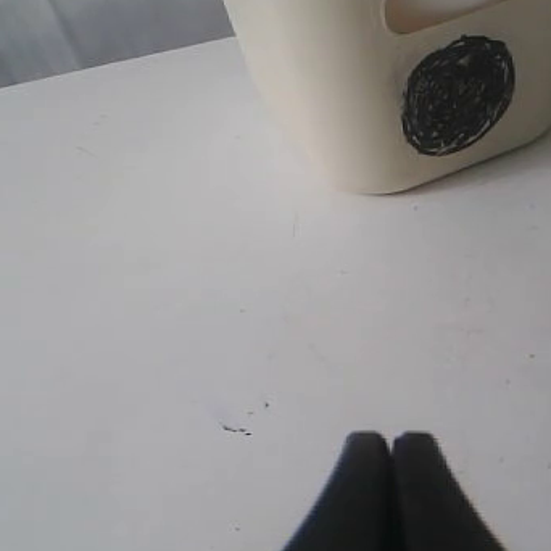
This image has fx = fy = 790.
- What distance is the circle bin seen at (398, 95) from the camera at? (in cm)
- 41.8 cm
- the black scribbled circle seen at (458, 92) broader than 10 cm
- no
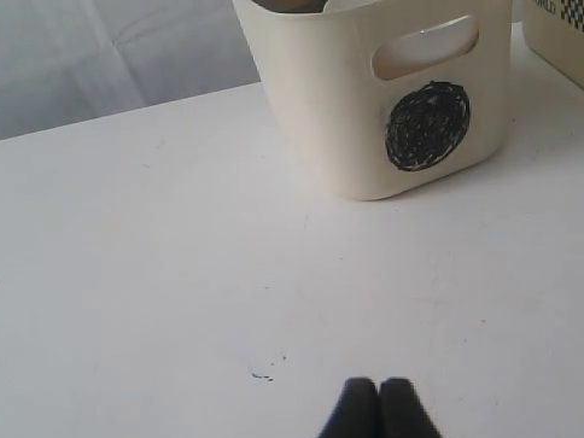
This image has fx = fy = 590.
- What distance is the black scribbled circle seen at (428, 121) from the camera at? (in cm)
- 42.9 cm
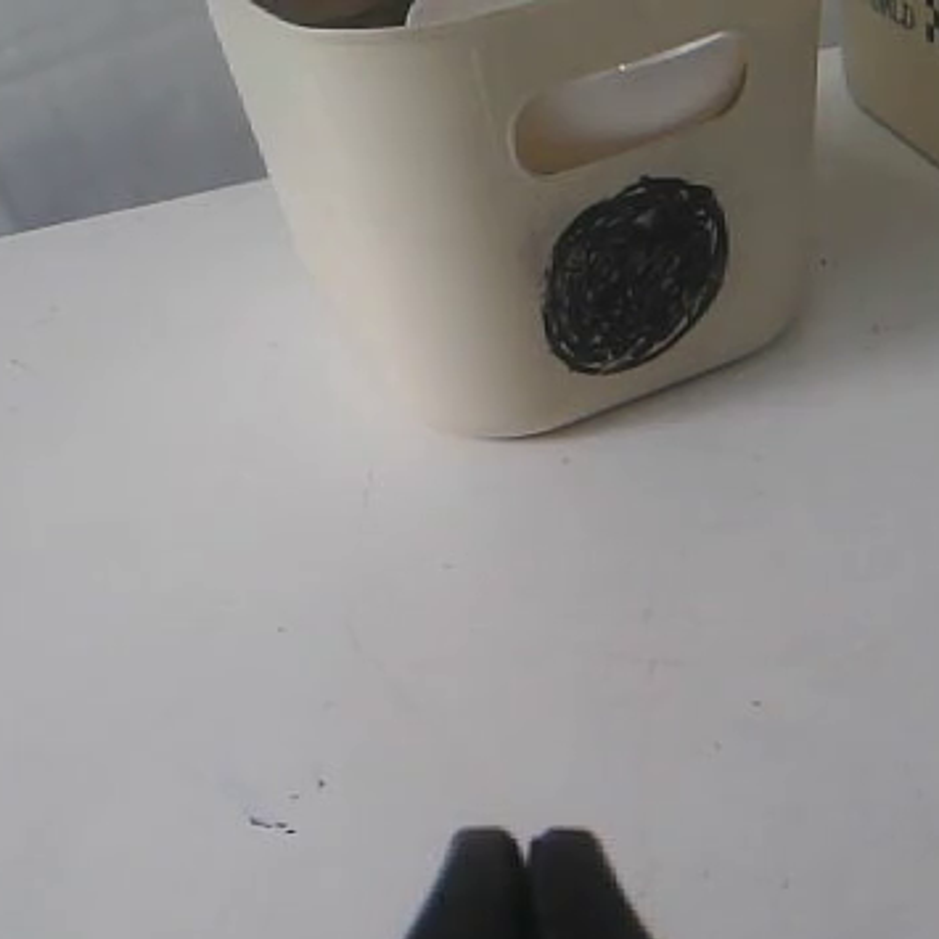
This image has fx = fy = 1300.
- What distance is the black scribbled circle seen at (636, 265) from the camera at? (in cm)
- 42.9 cm
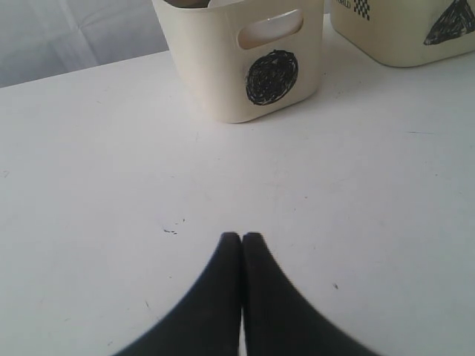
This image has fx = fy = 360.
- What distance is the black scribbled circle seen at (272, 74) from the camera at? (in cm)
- 42.9 cm
